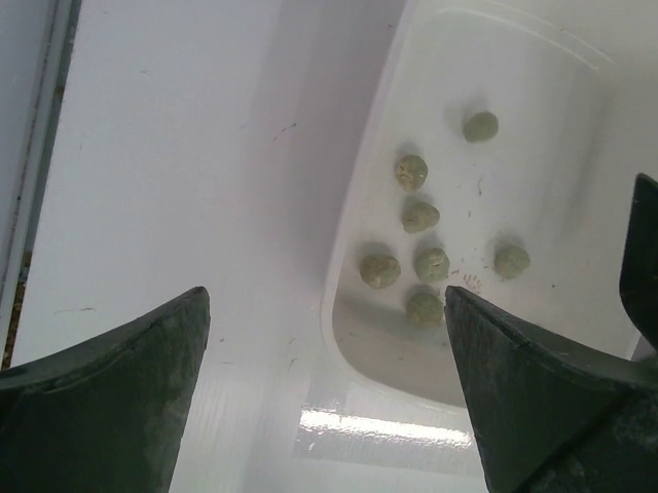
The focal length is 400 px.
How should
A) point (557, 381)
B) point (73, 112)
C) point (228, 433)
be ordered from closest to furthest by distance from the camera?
point (557, 381) < point (73, 112) < point (228, 433)

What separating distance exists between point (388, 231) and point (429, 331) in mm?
107

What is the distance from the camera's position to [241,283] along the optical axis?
0.350 m

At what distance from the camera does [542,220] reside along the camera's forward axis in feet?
1.299

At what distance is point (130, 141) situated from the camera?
0.322m

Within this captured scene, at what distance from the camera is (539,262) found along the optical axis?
0.401 meters

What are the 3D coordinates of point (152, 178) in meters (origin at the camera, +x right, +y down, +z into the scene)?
(-0.147, -0.057, 0.327)

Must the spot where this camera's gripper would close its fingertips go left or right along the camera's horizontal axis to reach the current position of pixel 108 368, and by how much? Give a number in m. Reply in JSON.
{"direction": "left", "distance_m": 0.044}

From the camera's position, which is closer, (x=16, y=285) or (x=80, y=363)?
(x=80, y=363)

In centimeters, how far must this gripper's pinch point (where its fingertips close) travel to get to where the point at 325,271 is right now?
21.2

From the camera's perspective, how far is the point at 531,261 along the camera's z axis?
15.72 inches

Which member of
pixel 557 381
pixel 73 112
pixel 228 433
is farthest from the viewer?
pixel 228 433

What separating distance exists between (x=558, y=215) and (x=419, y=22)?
22.9 centimetres

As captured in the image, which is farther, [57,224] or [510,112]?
[510,112]

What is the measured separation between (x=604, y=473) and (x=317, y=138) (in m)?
0.316

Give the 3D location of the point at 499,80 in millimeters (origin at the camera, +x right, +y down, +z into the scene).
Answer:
(156, -156, 372)

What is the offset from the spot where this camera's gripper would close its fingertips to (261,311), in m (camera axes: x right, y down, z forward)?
(-0.060, 0.039, 0.206)

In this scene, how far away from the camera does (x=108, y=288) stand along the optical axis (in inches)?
13.01

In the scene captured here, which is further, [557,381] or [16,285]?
[16,285]

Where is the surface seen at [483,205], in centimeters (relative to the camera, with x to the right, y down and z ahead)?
(14.5, -4.0, 38.3)

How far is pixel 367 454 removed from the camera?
0.391 metres

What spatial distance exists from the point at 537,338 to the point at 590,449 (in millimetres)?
30

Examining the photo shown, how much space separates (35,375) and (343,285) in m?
0.301

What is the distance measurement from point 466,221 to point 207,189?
9.39 inches

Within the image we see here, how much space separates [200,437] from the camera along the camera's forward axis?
35.9cm

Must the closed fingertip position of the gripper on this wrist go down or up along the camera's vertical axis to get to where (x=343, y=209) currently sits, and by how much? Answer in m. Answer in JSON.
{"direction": "up", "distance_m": 0.053}

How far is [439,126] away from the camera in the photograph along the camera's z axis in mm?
366
